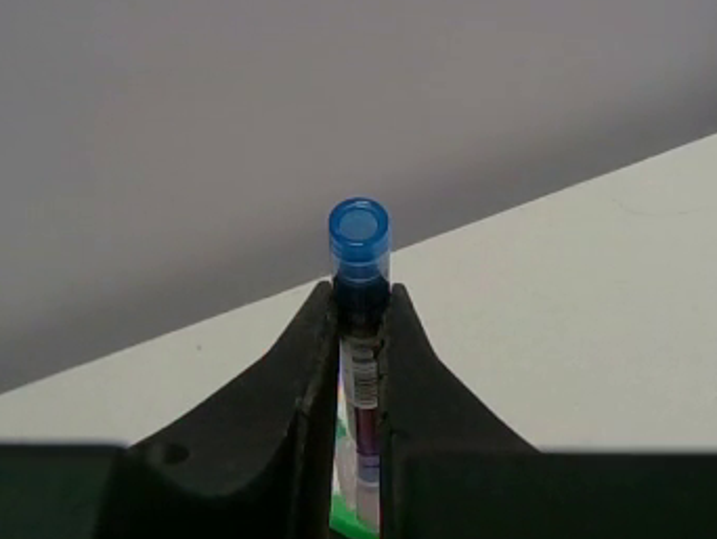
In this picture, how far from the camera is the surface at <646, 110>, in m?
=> I'd say 0.550 meters.
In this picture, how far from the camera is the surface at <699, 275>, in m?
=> I'd say 0.452 meters.
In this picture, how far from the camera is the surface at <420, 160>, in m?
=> I'd say 0.534 meters.
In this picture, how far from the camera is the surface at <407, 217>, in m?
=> I'd say 0.562 meters.
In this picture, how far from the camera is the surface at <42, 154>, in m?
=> I'd say 0.473 meters.
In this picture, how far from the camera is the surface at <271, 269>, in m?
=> I'd say 0.565 meters.
